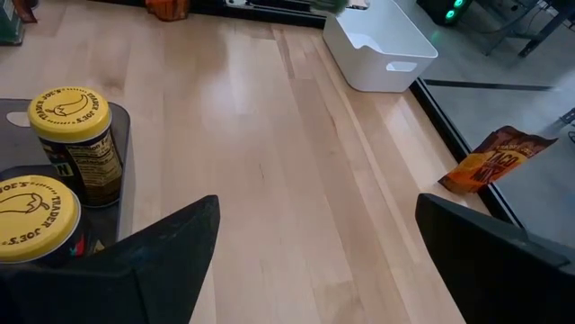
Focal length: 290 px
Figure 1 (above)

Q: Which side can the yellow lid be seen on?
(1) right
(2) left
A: (2) left
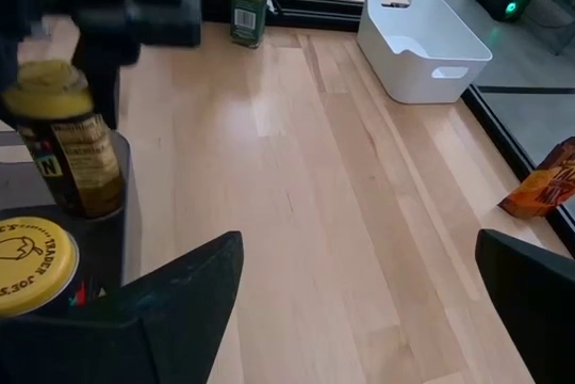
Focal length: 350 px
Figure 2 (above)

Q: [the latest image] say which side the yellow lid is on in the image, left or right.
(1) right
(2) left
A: (2) left
